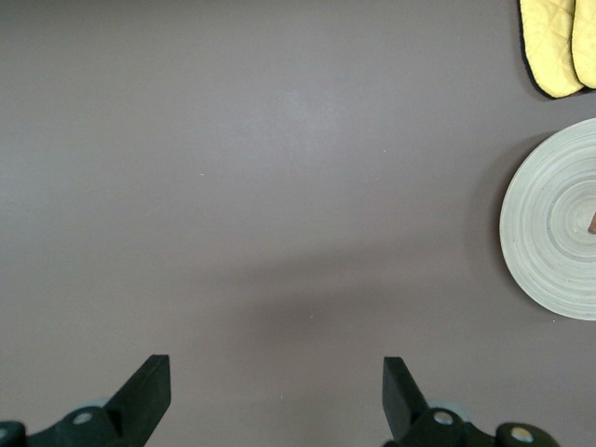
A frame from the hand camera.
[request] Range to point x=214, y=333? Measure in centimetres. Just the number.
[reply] 58.8
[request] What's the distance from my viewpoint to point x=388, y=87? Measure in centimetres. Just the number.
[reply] 53.1
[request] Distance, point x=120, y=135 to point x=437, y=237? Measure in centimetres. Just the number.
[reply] 51.3
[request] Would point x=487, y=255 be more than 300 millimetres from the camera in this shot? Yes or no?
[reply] Yes.
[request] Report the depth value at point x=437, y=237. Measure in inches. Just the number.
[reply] 21.9
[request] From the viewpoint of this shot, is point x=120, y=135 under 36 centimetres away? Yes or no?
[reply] No.
